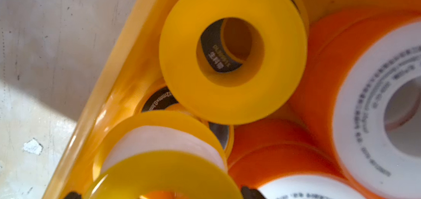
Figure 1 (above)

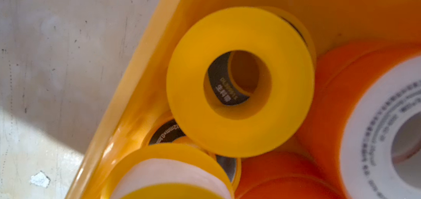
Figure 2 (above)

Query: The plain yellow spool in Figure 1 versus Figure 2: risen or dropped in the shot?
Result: risen
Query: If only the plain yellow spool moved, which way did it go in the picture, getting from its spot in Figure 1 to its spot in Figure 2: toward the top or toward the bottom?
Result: toward the bottom
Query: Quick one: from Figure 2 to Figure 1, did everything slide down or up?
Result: up
